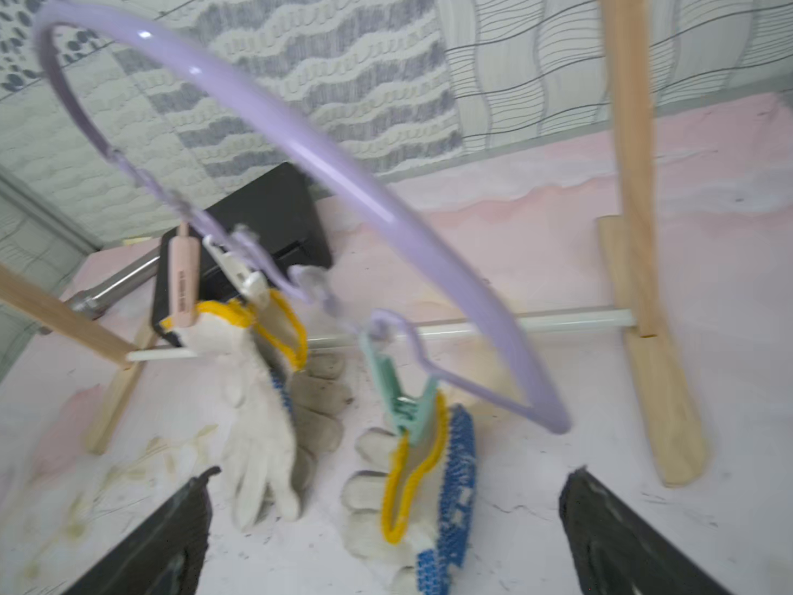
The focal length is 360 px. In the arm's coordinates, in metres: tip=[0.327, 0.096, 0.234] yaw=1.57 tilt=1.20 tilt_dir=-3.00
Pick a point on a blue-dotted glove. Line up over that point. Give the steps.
Blue-dotted glove: pixel (453, 477)
Spot straight below the gripper: (491, 576)
Error right in the image ≈ -0.011 m
Error up in the image ≈ 0.047 m
Image right, in the arm's axes = (cos(yaw), sin(yaw)) = (cos(1.57), sin(1.57)) = (0.001, 1.000)
Image up, in the arm's axes = (-sin(yaw), cos(yaw)) = (-1.000, 0.001)
Move = error right × image right + error up × image up = -0.011 × (0.001, 1.000) + 0.047 × (-1.000, 0.001) = (-0.047, -0.011) m
Target = tip + move = (0.327, 0.096) + (-0.047, -0.011) = (0.280, 0.085) m
Distance to move = √((-0.047)² + (-0.011)²) = 0.048 m
Lined up already (within 0.02 m)? 0.048 ≥ 0.02, so no
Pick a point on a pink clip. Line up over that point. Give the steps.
Pink clip: pixel (181, 285)
Spot straight below the gripper: (491, 576)
Error right in the image ≈ -0.179 m
Error up in the image ≈ 0.153 m
Image right, in the arm's axes = (cos(yaw), sin(yaw)) = (cos(1.57), sin(1.57)) = (0.001, 1.000)
Image up, in the arm's axes = (-sin(yaw), cos(yaw)) = (-1.000, 0.001)
Move = error right × image right + error up × image up = -0.179 × (0.001, 1.000) + 0.153 × (-1.000, 0.001) = (-0.153, -0.179) m
Target = tip + move = (0.327, 0.096) + (-0.153, -0.179) = (0.174, -0.083) m
Distance to move = √((-0.153)² + (-0.179)²) = 0.235 m
Lined up already (within 0.02 m)? 0.235 ≥ 0.02, so no
